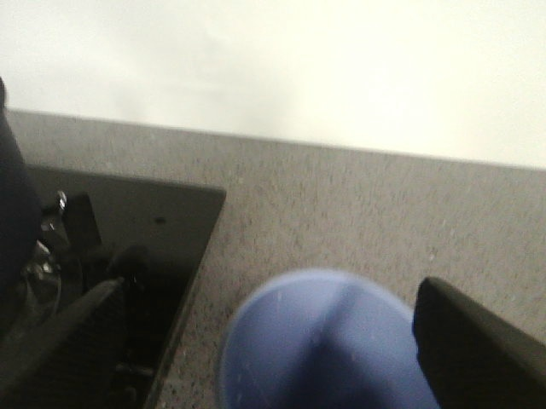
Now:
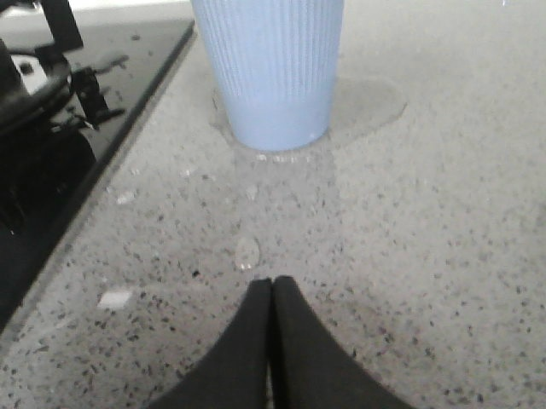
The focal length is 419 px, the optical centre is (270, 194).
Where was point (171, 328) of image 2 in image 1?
out of view
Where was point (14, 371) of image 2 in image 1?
out of view
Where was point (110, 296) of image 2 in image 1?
out of view
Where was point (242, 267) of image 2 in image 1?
out of view
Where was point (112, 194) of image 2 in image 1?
out of view
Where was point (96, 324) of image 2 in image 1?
out of view
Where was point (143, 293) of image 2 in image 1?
out of view
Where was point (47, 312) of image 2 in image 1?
out of view
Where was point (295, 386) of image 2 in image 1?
on the gripper
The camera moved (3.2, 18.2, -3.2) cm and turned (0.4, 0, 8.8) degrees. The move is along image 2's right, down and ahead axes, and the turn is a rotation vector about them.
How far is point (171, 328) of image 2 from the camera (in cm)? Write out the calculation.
Match in image 1: out of view, so can't triangulate
Estimated depth ~ 15.2 cm
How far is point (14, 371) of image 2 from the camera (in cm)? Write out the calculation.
Match in image 1: out of view, so can't triangulate
Estimated depth ~ 14.3 cm
